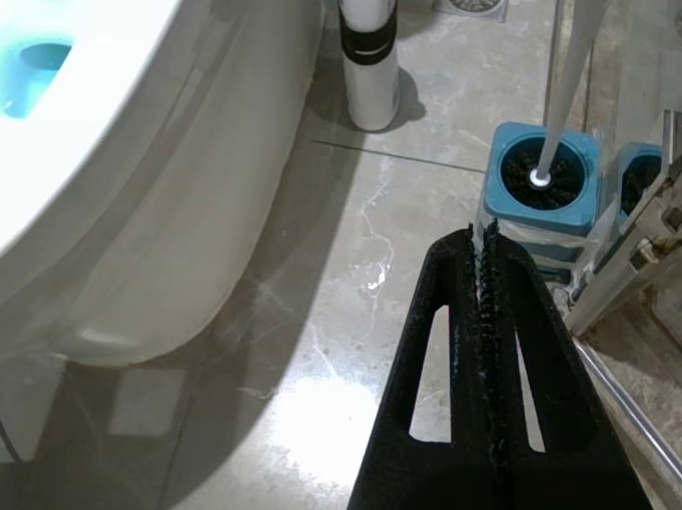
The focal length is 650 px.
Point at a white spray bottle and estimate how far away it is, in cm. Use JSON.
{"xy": [371, 61], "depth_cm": 68.7}
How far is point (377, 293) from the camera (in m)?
0.739
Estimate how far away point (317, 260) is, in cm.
75.1
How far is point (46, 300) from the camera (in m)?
0.376
